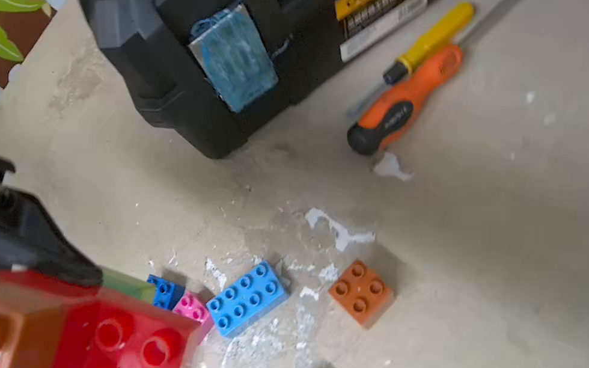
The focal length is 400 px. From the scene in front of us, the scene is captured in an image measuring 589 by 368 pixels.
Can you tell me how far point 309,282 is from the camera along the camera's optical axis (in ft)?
1.12

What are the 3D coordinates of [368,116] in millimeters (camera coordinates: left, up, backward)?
(-56, 49, -345)

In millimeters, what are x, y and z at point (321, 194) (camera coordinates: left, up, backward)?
(-21, -10, -367)

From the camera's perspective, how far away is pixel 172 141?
0.44 metres

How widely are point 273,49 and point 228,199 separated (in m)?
0.14

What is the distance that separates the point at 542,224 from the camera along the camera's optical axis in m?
0.32

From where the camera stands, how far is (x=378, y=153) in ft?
1.21

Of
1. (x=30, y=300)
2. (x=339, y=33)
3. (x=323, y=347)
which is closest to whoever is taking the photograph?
(x=30, y=300)

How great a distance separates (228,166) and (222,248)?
0.258 feet

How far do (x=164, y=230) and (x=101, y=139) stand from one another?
0.519 ft

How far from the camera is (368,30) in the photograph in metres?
0.38

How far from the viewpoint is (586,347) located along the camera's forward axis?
0.28m

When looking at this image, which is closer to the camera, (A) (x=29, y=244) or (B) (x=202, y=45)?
(A) (x=29, y=244)

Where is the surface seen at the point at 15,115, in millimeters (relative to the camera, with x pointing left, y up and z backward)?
(405, 94, -541)

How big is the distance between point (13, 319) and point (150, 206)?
34.0 cm

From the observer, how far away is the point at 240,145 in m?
0.40

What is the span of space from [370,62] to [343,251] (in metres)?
0.17

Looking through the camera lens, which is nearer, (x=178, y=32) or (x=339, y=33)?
(x=178, y=32)

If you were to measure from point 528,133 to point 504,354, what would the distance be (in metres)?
0.15

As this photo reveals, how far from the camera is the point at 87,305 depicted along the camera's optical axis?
0.374 feet

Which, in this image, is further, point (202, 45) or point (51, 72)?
point (51, 72)

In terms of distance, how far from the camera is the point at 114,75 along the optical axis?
504mm

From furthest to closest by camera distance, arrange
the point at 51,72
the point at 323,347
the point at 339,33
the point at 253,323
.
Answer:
the point at 51,72, the point at 339,33, the point at 253,323, the point at 323,347
